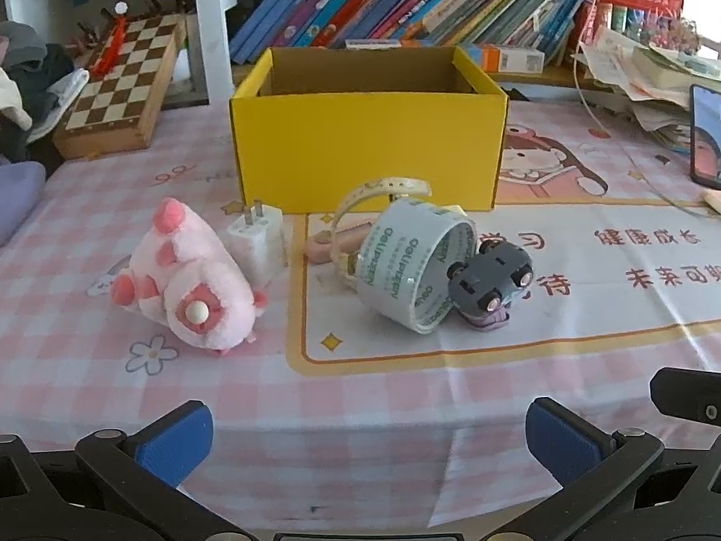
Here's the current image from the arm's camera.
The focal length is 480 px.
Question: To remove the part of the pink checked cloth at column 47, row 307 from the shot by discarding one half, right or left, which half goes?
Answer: left

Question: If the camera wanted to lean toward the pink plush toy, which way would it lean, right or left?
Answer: left

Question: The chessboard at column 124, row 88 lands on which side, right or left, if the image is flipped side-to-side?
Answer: right

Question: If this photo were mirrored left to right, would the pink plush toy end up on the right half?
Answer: yes

